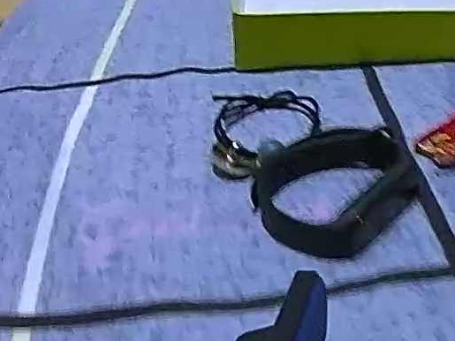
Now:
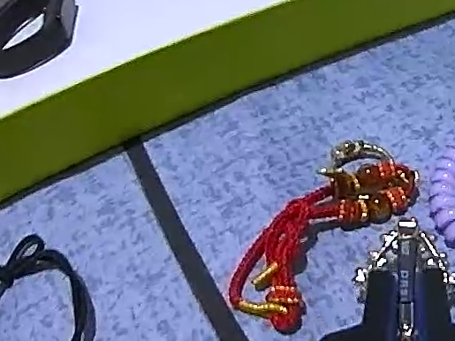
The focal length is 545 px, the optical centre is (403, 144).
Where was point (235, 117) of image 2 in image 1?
[436, 69]
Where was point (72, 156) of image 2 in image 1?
[323, 59]
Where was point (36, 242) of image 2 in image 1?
[290, 94]
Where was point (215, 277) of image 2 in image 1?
[406, 134]
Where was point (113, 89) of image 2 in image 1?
[369, 25]
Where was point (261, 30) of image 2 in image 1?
out of view
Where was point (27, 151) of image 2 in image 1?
[299, 42]
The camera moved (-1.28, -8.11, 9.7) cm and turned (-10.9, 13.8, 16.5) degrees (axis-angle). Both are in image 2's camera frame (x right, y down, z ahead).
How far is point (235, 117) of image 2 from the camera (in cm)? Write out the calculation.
Match in image 1: (436, 69)
Lens distortion: too large to triangulate
Estimated depth ≈ 19.0 cm
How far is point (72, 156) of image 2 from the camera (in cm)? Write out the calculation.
Match in image 1: (323, 59)
Lens distortion: too large to triangulate
Estimated depth ≈ 16.8 cm
